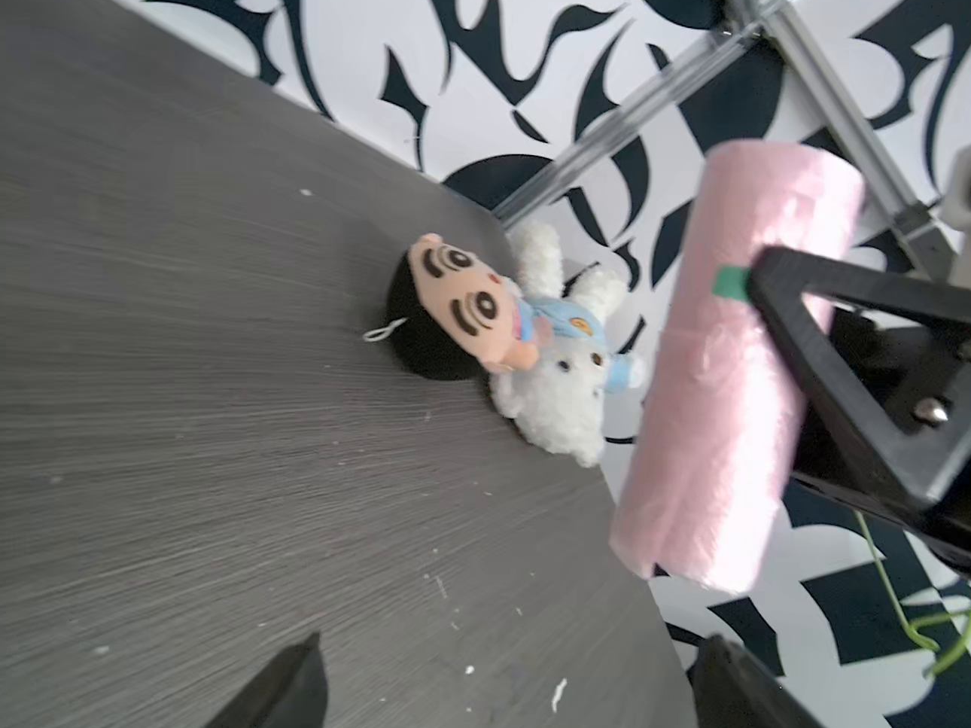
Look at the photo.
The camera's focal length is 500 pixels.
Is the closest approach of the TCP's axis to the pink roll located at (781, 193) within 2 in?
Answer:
nope
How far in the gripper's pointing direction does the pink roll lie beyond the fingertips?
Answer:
Approximately 4.1 in.
